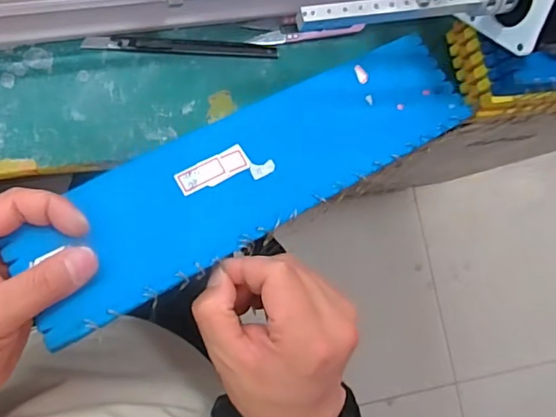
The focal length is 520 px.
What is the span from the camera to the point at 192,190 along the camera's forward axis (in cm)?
31.9

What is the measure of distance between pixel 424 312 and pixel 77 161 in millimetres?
1089

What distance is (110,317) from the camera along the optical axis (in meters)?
0.280

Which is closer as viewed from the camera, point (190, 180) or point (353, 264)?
point (190, 180)

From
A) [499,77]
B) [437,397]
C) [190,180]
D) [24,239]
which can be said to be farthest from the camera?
[437,397]

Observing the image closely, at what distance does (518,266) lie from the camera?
52.94 inches

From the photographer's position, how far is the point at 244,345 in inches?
12.25

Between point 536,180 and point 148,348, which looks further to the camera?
point 536,180

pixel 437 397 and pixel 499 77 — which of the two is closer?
pixel 499 77

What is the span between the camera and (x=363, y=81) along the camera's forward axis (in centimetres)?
40.1

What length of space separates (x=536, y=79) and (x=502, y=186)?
0.927 m

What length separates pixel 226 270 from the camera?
0.315 meters

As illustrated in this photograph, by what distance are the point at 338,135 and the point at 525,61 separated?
0.162 metres

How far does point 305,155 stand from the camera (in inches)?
14.31

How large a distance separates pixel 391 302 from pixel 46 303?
44.63 inches

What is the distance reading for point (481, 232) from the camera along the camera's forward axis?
1.324m

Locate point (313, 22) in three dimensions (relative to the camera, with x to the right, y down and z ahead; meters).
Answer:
(0.019, -0.110, 0.311)

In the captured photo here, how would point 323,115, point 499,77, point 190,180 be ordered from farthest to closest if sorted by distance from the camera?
point 499,77 → point 323,115 → point 190,180

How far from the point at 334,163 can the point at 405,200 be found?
946 millimetres

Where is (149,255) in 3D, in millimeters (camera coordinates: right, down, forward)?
(-76, 28, 297)

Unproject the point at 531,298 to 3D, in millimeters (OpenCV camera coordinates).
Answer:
(582, 211, 1357)

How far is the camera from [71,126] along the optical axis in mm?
364

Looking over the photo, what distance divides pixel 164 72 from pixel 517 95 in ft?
0.913
